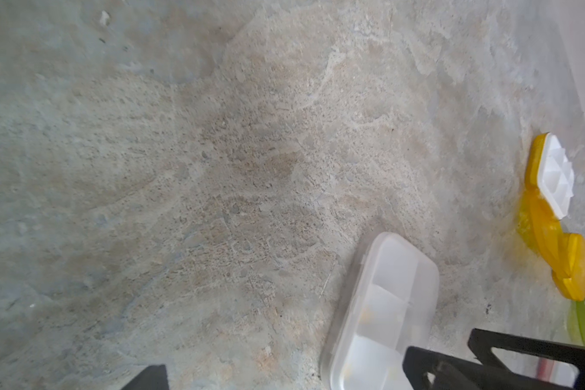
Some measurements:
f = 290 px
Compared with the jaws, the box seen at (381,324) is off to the right.
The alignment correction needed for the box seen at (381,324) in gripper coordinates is 2.1 inches right and 2.3 inches down.
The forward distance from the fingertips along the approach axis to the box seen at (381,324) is 3.0 inches.
